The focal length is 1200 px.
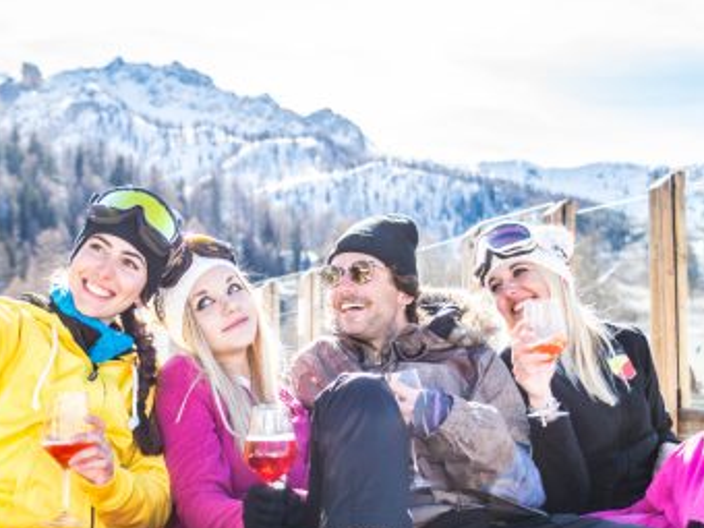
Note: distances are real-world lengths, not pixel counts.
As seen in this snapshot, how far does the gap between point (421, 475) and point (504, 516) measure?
0.24 m

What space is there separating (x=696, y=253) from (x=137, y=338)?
368cm

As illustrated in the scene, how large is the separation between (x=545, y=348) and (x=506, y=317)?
2.21ft

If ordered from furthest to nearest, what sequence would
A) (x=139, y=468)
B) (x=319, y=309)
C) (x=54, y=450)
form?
(x=319, y=309) → (x=139, y=468) → (x=54, y=450)

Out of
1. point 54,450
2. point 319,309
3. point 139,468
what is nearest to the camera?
point 54,450

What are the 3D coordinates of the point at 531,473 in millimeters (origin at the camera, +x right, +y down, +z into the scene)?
(462, 539, 3065)

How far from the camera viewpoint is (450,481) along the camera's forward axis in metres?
3.04

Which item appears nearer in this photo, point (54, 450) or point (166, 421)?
point (54, 450)

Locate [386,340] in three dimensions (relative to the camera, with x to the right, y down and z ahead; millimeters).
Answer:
(97, 216, 3382)

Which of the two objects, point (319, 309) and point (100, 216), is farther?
point (319, 309)

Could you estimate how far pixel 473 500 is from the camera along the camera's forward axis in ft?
9.95

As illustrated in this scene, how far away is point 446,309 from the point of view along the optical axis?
3.38 m

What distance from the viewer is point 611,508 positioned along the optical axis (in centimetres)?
335

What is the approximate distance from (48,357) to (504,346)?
1.26m

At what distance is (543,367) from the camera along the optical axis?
2917 mm

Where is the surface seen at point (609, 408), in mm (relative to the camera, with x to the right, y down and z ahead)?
(731, 411, 3363)

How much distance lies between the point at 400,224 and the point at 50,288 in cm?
102

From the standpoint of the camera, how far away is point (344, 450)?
8.22 feet

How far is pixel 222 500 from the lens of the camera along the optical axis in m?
2.77

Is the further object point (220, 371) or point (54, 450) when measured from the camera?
point (220, 371)

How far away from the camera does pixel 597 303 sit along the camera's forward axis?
6390 millimetres

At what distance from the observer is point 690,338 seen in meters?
5.89

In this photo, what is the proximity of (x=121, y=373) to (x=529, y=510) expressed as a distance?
1.06m
